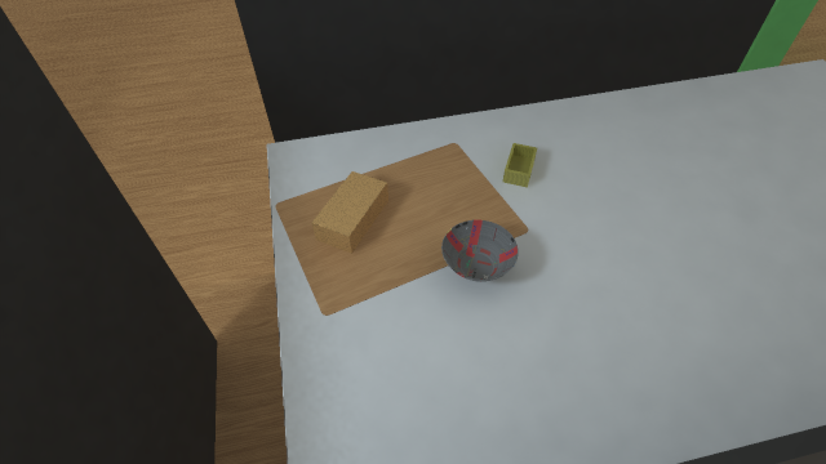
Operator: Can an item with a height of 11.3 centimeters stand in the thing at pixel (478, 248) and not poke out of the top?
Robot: no
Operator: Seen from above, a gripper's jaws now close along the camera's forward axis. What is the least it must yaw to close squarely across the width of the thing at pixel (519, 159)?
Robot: 72°
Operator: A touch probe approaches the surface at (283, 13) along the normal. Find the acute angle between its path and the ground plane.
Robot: 0°
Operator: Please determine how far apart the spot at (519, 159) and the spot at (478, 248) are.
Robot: 27.3 centimeters
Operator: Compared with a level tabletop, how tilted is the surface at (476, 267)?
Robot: 0°
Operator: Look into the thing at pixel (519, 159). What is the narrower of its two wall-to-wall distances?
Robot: 4.2 centimeters
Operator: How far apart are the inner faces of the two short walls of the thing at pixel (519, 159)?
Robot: 7.9 centimeters
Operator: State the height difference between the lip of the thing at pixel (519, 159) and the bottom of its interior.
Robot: 2.9 centimeters
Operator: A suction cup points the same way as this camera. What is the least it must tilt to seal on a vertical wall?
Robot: 50°
